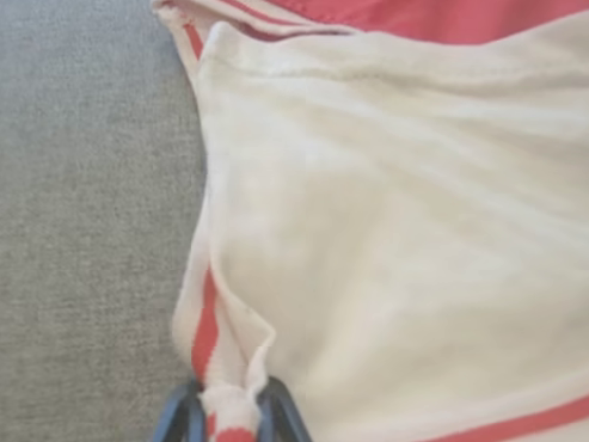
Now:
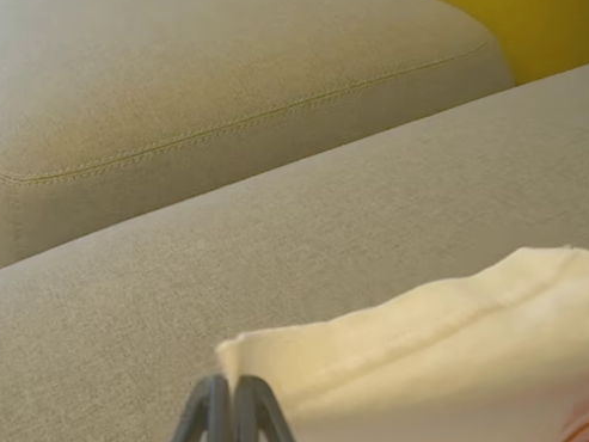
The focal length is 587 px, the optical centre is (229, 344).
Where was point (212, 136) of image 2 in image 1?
out of view
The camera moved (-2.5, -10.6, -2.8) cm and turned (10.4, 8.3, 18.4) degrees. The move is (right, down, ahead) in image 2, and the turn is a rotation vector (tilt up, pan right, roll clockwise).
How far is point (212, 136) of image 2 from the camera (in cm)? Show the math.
Same point in image 1: out of view, so can't triangulate
Estimated depth ~ 51.5 cm
